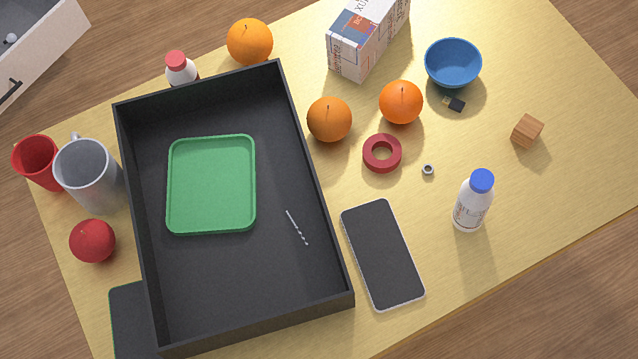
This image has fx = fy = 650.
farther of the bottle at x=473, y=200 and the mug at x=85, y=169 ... mug
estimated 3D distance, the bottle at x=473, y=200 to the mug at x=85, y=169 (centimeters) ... 57
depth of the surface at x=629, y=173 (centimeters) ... 95
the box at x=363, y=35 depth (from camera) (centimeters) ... 97
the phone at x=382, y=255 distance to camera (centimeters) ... 91
